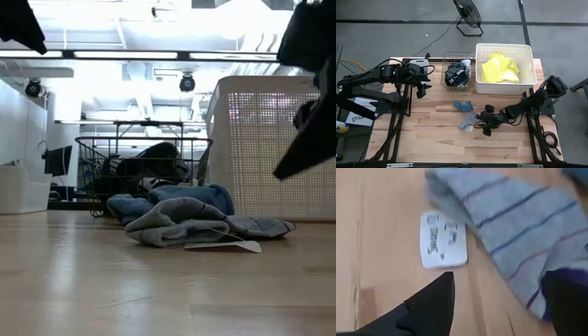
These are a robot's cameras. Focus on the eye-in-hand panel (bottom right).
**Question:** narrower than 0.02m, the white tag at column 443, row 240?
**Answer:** No.

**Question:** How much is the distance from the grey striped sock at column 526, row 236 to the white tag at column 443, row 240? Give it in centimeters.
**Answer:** 6.4cm.

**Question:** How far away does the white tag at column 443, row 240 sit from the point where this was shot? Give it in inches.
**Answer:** 7.2in.

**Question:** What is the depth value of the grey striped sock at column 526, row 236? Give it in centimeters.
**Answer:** 16.1cm.

